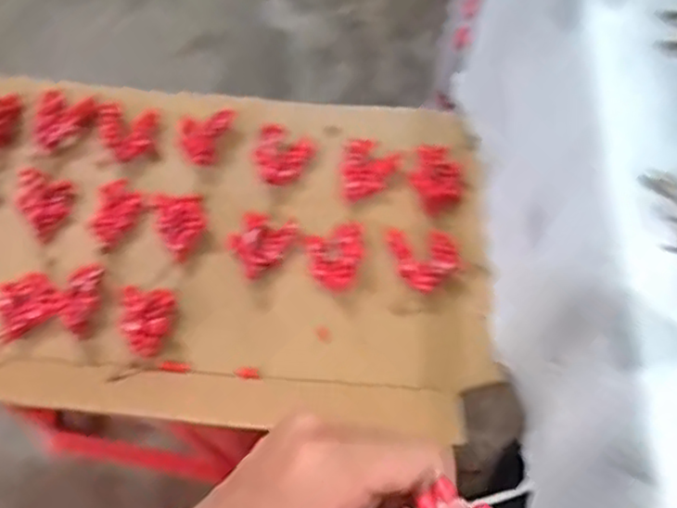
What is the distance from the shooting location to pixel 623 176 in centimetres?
34.9

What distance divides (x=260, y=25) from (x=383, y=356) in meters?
0.98

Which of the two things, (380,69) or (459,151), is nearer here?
(459,151)

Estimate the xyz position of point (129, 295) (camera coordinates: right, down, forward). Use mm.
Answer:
(-180, 36, 590)

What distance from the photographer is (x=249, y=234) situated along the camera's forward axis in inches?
24.25

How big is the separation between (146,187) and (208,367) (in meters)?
0.19

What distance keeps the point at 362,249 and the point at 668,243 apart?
0.31 meters

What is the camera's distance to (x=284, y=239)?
24.15 inches

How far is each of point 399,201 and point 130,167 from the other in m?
0.26

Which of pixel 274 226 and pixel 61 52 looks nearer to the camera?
pixel 274 226

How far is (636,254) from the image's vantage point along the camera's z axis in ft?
1.11

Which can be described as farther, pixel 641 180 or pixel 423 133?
pixel 423 133

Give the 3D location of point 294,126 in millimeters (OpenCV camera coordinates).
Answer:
(-43, -124, 664)

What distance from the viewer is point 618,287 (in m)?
0.34

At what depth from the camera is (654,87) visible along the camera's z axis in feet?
1.21

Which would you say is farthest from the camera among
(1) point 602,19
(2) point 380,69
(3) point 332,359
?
(2) point 380,69

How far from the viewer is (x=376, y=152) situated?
0.65 meters

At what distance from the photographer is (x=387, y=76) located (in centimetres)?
124.9

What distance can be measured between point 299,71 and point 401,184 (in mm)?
813

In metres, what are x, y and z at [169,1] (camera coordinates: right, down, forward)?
(-0.339, -0.506, 1.370)

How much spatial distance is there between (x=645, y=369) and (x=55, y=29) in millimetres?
1285

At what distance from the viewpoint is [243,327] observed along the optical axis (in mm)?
592

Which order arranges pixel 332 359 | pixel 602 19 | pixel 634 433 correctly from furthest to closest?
pixel 332 359
pixel 602 19
pixel 634 433
